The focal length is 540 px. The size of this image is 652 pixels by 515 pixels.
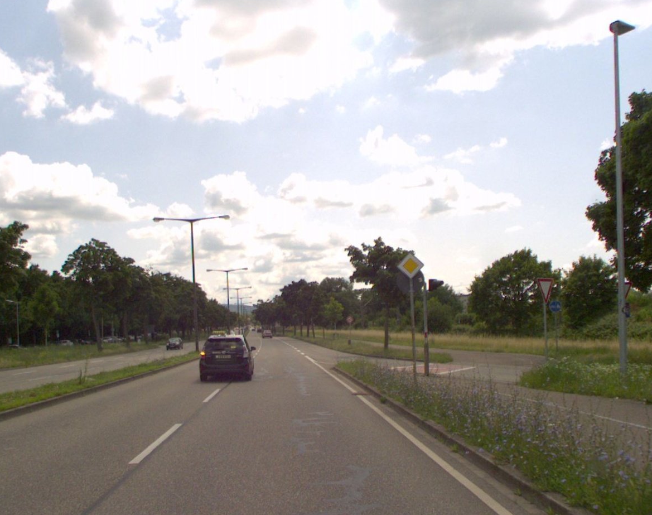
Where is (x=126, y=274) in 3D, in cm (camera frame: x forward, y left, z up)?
(5729, 2196, -191)

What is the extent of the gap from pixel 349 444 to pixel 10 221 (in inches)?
1228

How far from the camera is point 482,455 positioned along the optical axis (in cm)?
623

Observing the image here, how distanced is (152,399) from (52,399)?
2.36 m

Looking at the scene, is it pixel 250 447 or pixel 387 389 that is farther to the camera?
pixel 387 389

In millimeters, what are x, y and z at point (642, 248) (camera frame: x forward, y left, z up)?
(22012, -11806, 186)

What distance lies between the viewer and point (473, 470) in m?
6.00

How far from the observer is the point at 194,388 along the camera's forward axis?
50.7ft

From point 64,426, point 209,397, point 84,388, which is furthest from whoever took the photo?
point 84,388

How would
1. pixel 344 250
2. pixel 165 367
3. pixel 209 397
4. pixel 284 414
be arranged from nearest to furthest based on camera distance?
pixel 284 414 < pixel 209 397 < pixel 165 367 < pixel 344 250

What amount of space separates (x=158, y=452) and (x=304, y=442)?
2.03 meters

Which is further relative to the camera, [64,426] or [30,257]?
[30,257]

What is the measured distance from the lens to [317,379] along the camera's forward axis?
18.4m

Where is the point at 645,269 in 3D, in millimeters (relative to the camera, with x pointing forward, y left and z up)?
(23301, -12682, -637)

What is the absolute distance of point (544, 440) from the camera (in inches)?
185

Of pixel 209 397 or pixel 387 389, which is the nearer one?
pixel 387 389

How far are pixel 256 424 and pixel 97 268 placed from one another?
51.4 m

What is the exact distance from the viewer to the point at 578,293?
63.7 metres

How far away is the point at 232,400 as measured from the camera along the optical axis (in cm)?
1238

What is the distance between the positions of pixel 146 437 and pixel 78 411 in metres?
3.92

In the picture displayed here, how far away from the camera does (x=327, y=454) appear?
6750 mm

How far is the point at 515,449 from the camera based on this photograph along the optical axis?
573cm

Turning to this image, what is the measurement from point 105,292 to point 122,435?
53524 mm
